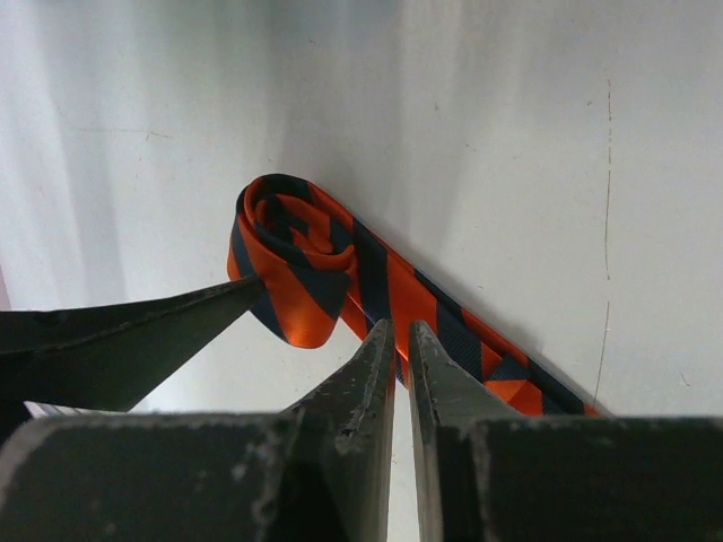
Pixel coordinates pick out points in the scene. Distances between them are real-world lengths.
The direct distance between pixel (182,175) and pixel (294,403) works out to 268 mm.
Relative to the camera, pixel (176,138) sits at a depth of 313 mm.
The real-world distance between pixel (336,28) and pixel (122,308) is approximately 145 mm.
